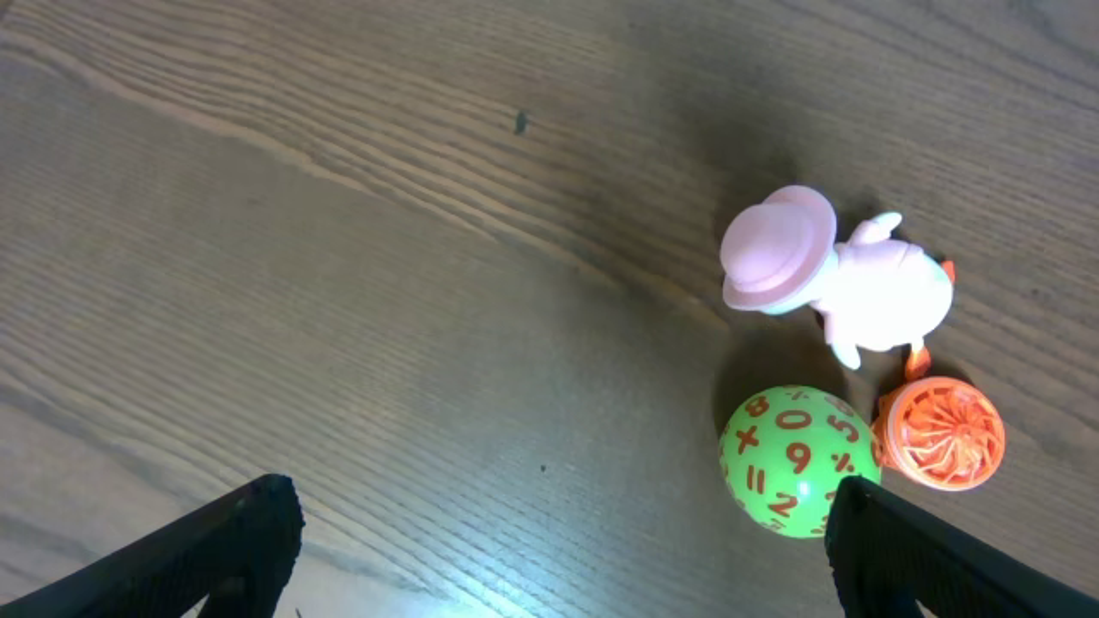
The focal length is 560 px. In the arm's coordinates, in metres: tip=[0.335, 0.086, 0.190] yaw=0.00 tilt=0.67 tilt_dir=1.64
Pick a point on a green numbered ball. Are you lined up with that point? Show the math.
Green numbered ball: pixel (795, 436)
Going straight down, the gripper lands at: (569, 456)
Offset right in the picture ≈ 0.093 m
Offset up in the picture ≈ 0.011 m
Picture right, in the arm's axes = (cos(yaw), sin(yaw)) = (cos(0.00), sin(0.00)) = (1.000, 0.000)
Picture up, in the arm's axes = (-sin(yaw), cos(yaw)) = (0.000, 1.000)
Move = offset right · picture right + offset up · picture up = 0.093 · (1.000, 0.000) + 0.011 · (0.000, 1.000) = (0.093, 0.011) m
New position = tip + move = (0.335, 0.086) + (0.093, 0.011) = (0.428, 0.097) m
Distance to move = √(0.093² + 0.011²) = 0.094 m
Lined up (within 0.02 m)? 0.094 ≥ 0.02, so no
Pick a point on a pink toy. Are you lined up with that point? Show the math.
Pink toy: pixel (880, 289)
Going straight down, the gripper lands at: (569, 456)
Offset right in the picture ≈ 0.145 m
Offset up in the picture ≈ 0.078 m
Picture right, in the arm's axes = (cos(yaw), sin(yaw)) = (cos(0.00), sin(0.00)) = (1.000, 0.000)
Picture up, in the arm's axes = (-sin(yaw), cos(yaw)) = (0.000, 1.000)
Move = offset right · picture right + offset up · picture up = 0.145 · (1.000, 0.000) + 0.078 · (0.000, 1.000) = (0.145, 0.078) m
New position = tip + move = (0.335, 0.086) + (0.145, 0.078) = (0.480, 0.164) m
Distance to move = √(0.145² + 0.078²) = 0.165 m
Lined up (within 0.02 m)? 0.165 ≥ 0.02, so no
